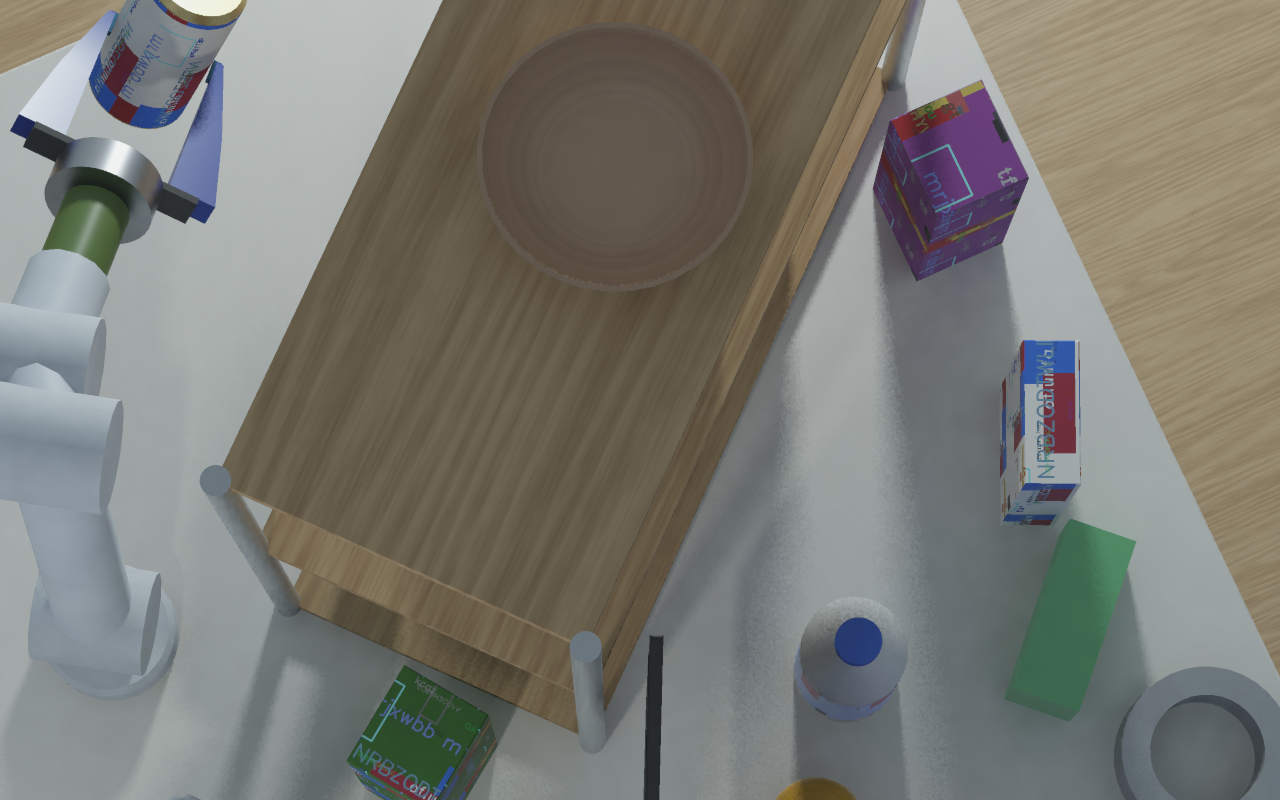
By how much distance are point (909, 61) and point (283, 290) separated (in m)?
0.453

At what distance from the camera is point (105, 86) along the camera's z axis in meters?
2.793

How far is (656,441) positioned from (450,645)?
1.795ft

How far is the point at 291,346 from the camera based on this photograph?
8.039 feet

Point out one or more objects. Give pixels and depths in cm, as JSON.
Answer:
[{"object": "bottle", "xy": [850, 659], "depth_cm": 279.3}]

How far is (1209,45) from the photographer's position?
13.113 feet

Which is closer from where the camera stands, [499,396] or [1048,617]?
[499,396]

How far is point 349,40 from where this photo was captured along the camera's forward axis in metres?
3.039

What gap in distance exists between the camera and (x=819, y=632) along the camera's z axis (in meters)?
2.834

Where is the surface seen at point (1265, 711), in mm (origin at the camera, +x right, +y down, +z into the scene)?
(413, 206, 2913)

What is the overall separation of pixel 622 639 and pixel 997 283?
1.166 ft

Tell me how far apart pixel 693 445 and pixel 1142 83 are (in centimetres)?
138.5

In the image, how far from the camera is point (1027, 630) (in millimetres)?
2963

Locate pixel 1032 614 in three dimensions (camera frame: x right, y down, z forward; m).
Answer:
(0.264, 0.145, 2.971)

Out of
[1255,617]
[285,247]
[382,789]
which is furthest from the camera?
[1255,617]

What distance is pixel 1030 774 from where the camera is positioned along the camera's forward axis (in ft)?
9.690

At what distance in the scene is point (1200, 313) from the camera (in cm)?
395.4

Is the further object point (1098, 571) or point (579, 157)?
point (1098, 571)
